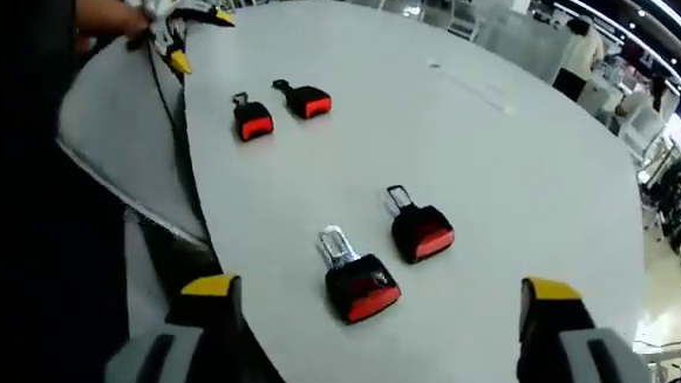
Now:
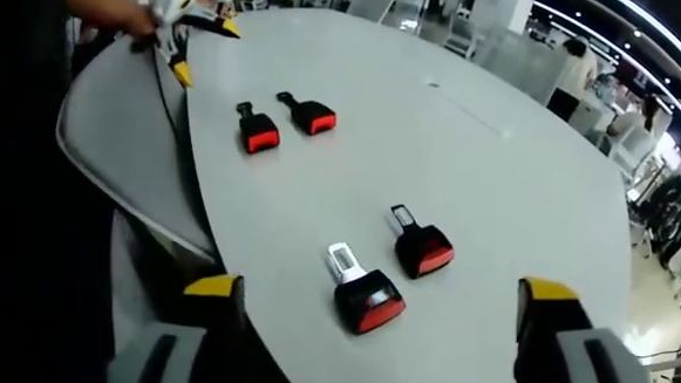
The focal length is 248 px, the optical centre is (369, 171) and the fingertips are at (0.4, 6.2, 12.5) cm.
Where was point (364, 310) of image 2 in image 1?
[356, 298]
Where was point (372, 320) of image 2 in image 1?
[365, 308]
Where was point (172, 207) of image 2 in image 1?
[171, 199]
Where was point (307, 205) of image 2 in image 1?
[301, 190]
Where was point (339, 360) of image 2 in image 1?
[332, 352]
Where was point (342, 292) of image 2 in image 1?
[334, 278]
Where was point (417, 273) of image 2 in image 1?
[415, 257]
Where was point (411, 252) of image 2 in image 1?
[408, 235]
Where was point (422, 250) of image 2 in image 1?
[420, 232]
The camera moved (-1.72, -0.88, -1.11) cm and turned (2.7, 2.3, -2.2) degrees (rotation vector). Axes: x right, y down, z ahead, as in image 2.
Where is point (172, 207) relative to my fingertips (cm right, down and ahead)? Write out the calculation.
In image 1: (171, 199)
Lens distortion: too large to triangulate
Depth by eye ~ 20.1 cm
Right of the camera ~ -20.9 cm
Down from the camera ~ 3.8 cm
From the fingertips = (right, down, depth) - fingertips = (-20.9, 3.8, 20.1) - (0.4, 6.2, 12.5) = (-21.3, -2.4, 7.6) cm
Between the fingers? no
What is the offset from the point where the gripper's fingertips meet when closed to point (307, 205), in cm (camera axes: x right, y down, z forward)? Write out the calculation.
In image 1: (301, 190)
Lens distortion: small
Corrected for the turn = (301, 190) rotated by (-2.7, -2.3, 2.2) degrees = (289, 199)
Disparity in x = 289 - 307 = -18 px
Pixels from centre = 289 - 369 = -80 px
Depth = (focal length * move right - pixels from centre * move ahead) / disparity = (248 * (-1.72) - (-80) * (-1.11)) / (-18) = (-426.56 - 88.8) / (-18) = -515.36 / (-18) = 28.6 cm
Right of the camera = (x - centre x) * depth / focal length = (307 - 369) * 28.6 / 248 = -7.2 cm
Down from the camera = (y - centre y) * depth / focal length = (205 - 171) * 28.6 / 248 = 3.9 cm
From the fingertips = (right, down, depth) - fingertips = (-7.2, 3.9, 28.6) - (0.4, 6.2, 12.5) = (-7.6, -2.3, 16.1) cm
Between the fingers? no
